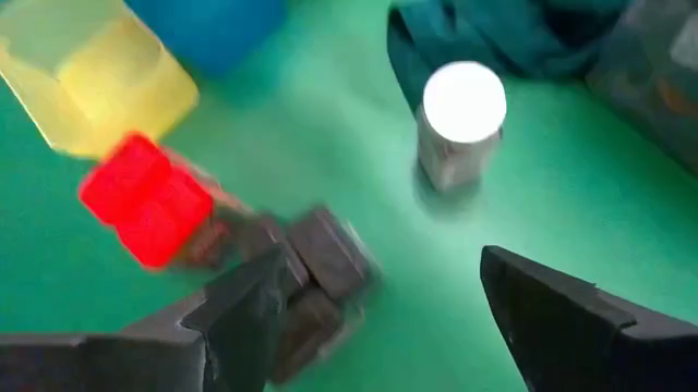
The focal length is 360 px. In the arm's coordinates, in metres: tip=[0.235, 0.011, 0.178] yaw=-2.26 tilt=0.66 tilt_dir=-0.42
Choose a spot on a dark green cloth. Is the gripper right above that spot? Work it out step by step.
Dark green cloth: at (534, 38)
Going straight down, the gripper lands at: (411, 283)
Error right in the picture ≈ 0.109 m
Error up in the picture ≈ 0.192 m
Picture right, in the arm's axes = (cos(yaw), sin(yaw)) = (cos(-2.26), sin(-2.26)) = (-0.636, -0.772)
Picture up, in the arm's axes = (-sin(yaw), cos(yaw)) = (0.772, -0.636)
Move = error right × picture right + error up × picture up = 0.109 × (-0.636, -0.772) + 0.192 × (0.772, -0.636) = (0.079, -0.206) m
Target = tip + move = (0.235, 0.011) + (0.079, -0.206) = (0.314, -0.195) m
Length of the move = √(0.079² + (-0.206)²) = 0.221 m
Lined up (within 0.02 m)? 0.221 ≥ 0.02, so no
